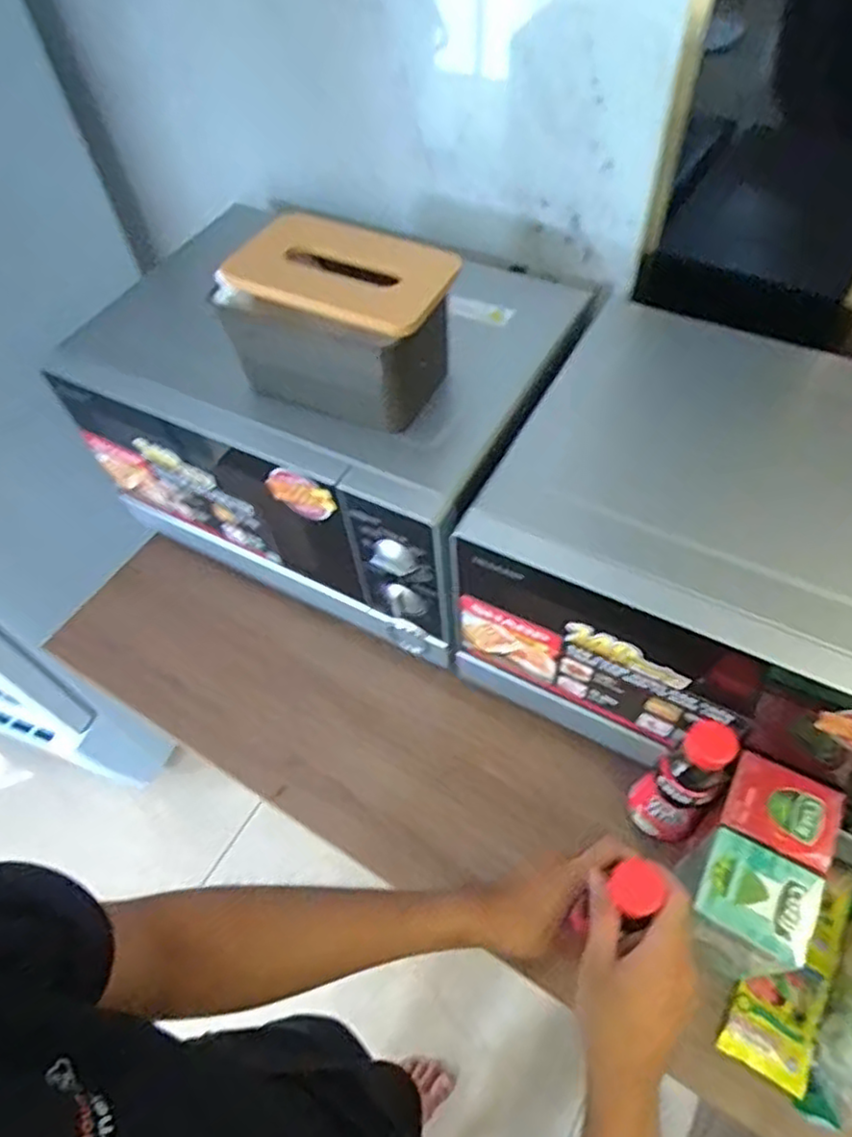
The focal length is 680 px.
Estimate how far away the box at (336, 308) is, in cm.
58.2
